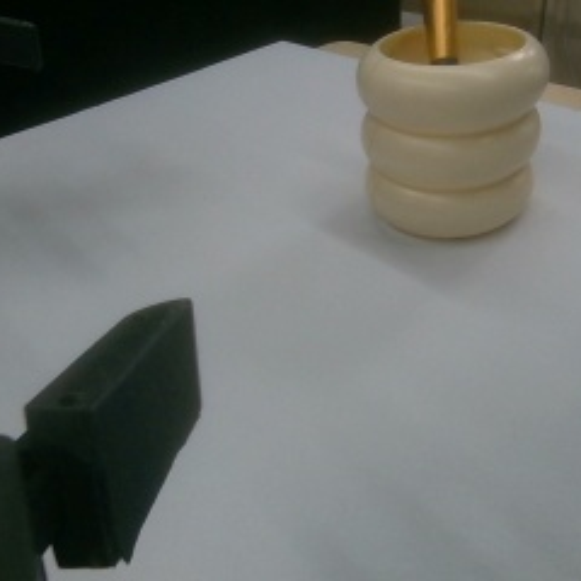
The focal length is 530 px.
Q: Verify: width of the cup > 6 centimeters?
A: Yes.
Q: In this picture, how far from the camera is the cup, in centimeters? Leave out the unit.
A: 25.7
